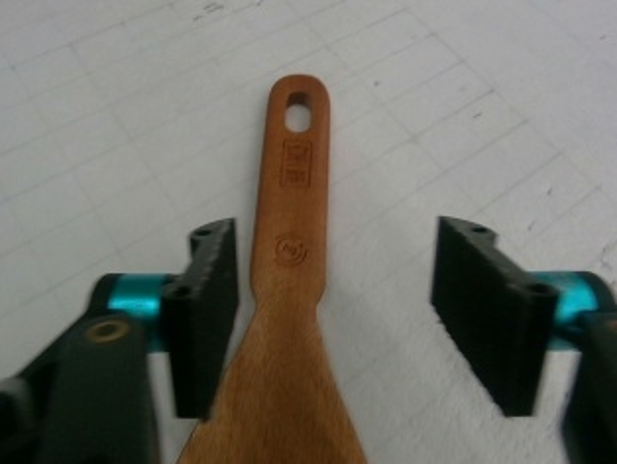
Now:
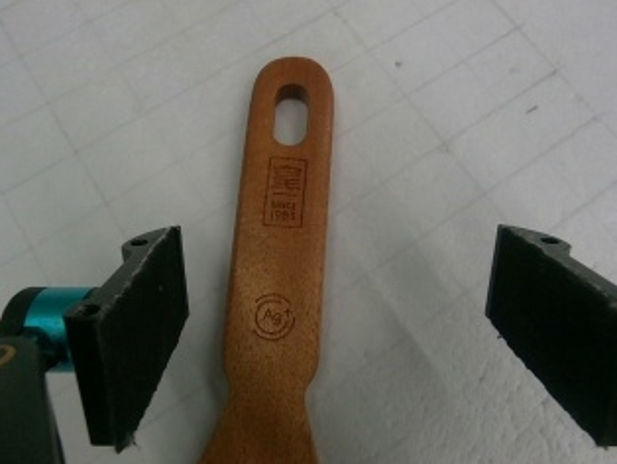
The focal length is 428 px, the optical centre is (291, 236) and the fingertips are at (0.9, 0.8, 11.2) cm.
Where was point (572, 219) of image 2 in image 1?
[513, 190]
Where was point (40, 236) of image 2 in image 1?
[101, 201]
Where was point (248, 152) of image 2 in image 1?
[267, 136]
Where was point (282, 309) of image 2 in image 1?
[296, 244]
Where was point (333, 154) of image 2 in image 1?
[330, 143]
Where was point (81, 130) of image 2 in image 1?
[135, 124]
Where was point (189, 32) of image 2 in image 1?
[218, 59]
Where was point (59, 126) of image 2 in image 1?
[118, 121]
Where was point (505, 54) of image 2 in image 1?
[455, 78]
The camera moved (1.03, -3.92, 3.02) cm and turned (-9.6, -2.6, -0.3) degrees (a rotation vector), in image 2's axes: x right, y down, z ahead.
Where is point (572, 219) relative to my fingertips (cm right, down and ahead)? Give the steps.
Match in image 1: (513, 190)
Lens distortion: small
With the camera's turn undone = (513, 190) rotated by (9.6, 2.6, 0.3) degrees = (547, 115)
Parallax in y = 115 - 219 = -104 px
Pixels from centre = 115 - 236 = -121 px
Depth = (focal length * move down - pixels from centre * move ahead) / parallax = (428 * (-3.92) - (-121) * 3.02) / (-104) = (-1677.76 - (-365.42)) / (-104) = -1312.34 / (-104) = 12.6 cm
Right of the camera = (x - centre x) * depth / focal length = (572 - 291) * 12.6 / 428 = 8.3 cm
Down from the camera = (y - centre y) * depth / focal length = (219 - 236) * 12.6 / 428 = -0.5 cm
From the fingertips = (right, down, depth) - fingertips = (8.3, -0.5, 12.6) - (0.9, 0.8, 11.2) = (7.4, -1.3, 1.4) cm
Is that point where the fingertips would close? no
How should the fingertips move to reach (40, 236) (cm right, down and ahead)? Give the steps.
Match in image 1: (101, 201)
Lens distortion: small
With the camera's turn undone = (101, 201) rotated by (9.6, 2.6, 0.3) degrees = (119, 128)
Parallax in y = 128 - 236 = -108 px
Pixels from centre = 128 - 236 = -108 px
Depth = (focal length * move down - pixels from centre * move ahead) / parallax = (428 * (-3.92) - (-108) * 3.02) / (-108) = (-1677.76 - (-326.16)) / (-108) = -1351.6 / (-108) = 12.5 cm
Right of the camera = (x - centre x) * depth / focal length = (40 - 291) * 12.5 / 428 = -7.3 cm
Down from the camera = (y - centre y) * depth / focal length = (236 - 236) * 12.5 / 428 = 0.0 cm
From the fingertips = (right, down, depth) - fingertips = (-7.3, 0.0, 12.5) - (0.9, 0.8, 11.2) = (-8.2, -0.8, 1.3) cm
Is that point where the fingertips would close? no
